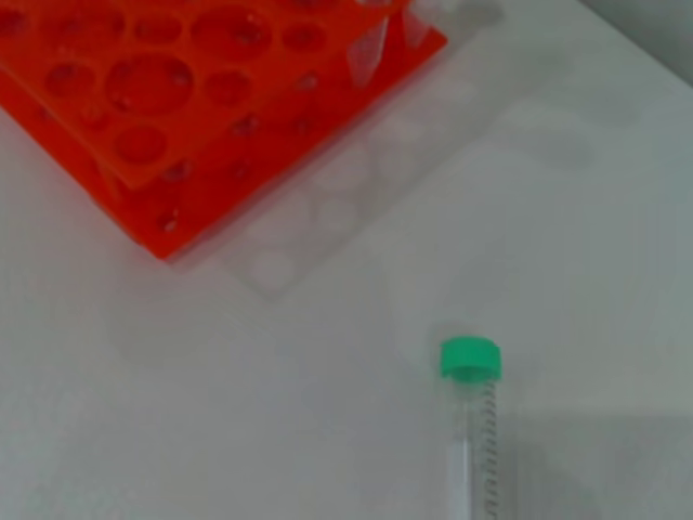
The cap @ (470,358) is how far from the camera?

approx. 25.6 centimetres

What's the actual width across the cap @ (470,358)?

approx. 2.4 centimetres

